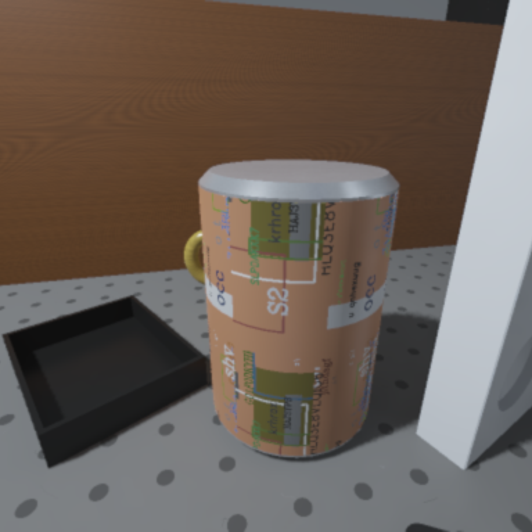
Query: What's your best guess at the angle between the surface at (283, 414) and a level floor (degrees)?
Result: 90
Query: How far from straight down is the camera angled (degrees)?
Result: 68
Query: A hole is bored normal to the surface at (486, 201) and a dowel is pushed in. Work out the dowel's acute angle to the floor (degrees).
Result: 0
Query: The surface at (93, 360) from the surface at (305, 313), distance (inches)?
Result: 5.6
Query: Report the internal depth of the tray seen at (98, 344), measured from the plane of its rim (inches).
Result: 0.6
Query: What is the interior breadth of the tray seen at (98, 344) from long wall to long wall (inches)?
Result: 2.7
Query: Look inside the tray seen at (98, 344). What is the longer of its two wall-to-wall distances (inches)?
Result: 3.4
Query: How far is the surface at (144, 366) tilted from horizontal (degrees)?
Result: 0
